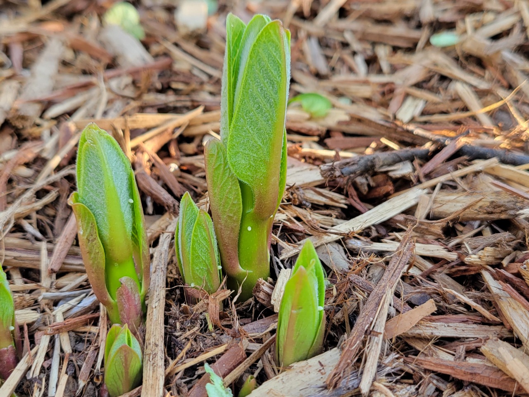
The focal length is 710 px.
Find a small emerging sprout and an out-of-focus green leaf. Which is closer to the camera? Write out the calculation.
Small emerging sprout: pixel (249, 147), depth ≈ 20.5 cm
Out-of-focus green leaf: pixel (313, 104), depth ≈ 33.7 cm
Comparison: 20.5 < 33.7
Answer: small emerging sprout
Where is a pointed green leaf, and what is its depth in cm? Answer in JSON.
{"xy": [260, 117], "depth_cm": 20.1}
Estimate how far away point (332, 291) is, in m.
0.229
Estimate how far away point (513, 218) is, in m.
0.251
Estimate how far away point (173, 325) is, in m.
0.226
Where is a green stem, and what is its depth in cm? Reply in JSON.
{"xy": [251, 247], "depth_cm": 22.6}
